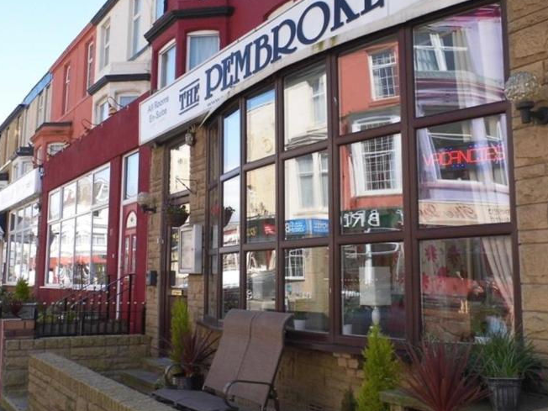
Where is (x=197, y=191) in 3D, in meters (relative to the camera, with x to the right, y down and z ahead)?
(-1.08, -0.20, 9.05)

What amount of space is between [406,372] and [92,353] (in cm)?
574

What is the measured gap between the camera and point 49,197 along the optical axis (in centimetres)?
1740

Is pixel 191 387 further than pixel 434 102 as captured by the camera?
Yes

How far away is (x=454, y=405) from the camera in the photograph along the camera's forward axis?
3790 millimetres

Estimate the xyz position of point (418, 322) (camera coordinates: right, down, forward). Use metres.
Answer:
(1.12, 0.91, 4.95)

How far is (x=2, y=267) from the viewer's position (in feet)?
77.7

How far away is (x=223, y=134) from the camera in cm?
809

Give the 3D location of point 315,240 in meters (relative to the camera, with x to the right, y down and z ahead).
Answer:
(0.39, 0.33, 6.00)

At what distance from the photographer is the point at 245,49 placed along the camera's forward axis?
735 centimetres

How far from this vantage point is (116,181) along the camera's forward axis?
1279cm

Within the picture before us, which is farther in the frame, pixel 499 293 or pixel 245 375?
pixel 245 375

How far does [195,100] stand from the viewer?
869 cm

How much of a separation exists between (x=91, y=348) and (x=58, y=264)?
778 centimetres

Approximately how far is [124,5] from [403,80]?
12.5m

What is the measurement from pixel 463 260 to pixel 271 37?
11.0 feet

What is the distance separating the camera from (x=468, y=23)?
4.94 m

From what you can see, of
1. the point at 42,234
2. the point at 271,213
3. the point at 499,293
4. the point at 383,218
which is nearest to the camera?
the point at 499,293

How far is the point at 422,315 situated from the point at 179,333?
329 centimetres

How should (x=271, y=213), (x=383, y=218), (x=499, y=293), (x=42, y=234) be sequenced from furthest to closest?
(x=42, y=234)
(x=271, y=213)
(x=383, y=218)
(x=499, y=293)

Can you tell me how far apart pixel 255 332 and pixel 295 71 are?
8.65 feet

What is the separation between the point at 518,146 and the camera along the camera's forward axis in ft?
14.5

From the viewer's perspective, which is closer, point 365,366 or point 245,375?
point 365,366
